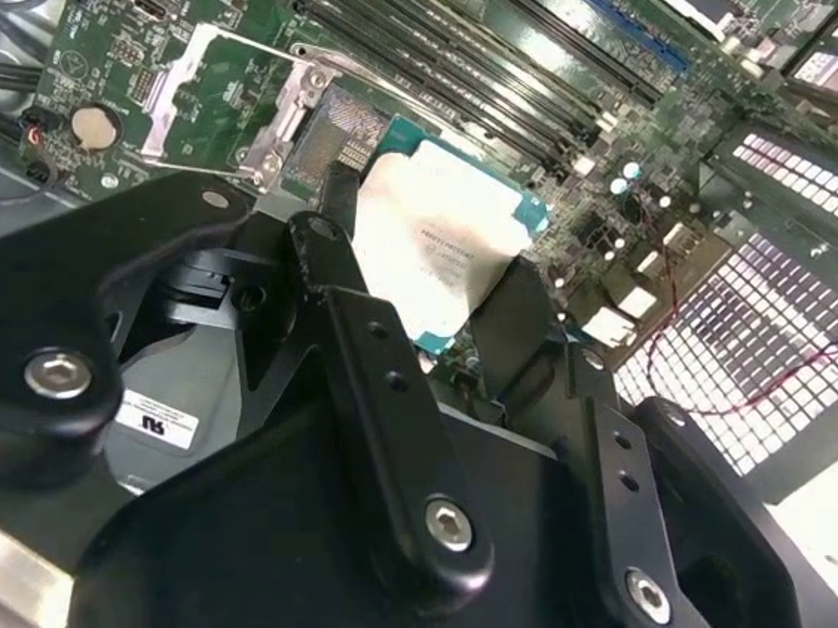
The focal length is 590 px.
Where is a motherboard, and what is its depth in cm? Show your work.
Location: (586, 52)
Edges: (37, 106), (792, 106)
Size in the image = 792 - 37 = 755 px
True size ≈ 31.4 cm
Depth = focal length * true size / size in the image = 590 * 31.4 / 755 = 24.5 cm
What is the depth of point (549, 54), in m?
0.262
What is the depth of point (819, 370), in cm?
20.7
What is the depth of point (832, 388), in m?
0.199
